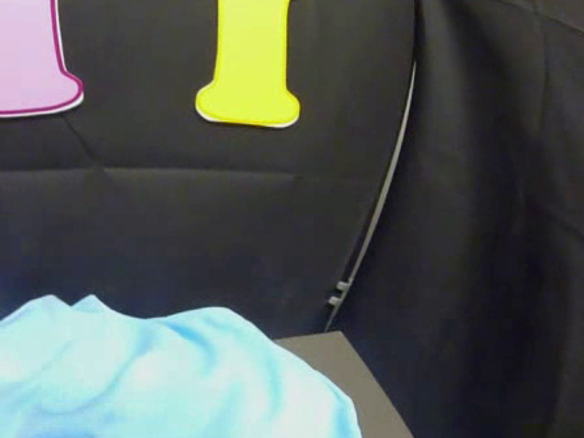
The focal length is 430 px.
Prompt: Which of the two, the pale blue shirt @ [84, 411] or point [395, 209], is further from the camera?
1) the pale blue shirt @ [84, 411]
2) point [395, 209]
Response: 2

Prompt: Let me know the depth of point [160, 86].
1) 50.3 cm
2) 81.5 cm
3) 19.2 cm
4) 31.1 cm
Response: 1

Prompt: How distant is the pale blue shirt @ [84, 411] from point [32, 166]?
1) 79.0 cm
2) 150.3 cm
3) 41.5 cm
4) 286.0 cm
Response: 3

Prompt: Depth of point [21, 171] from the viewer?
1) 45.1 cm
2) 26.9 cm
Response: 1

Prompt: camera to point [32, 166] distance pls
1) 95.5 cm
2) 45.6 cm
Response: 2

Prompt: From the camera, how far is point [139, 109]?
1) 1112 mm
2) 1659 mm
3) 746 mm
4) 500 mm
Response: 4

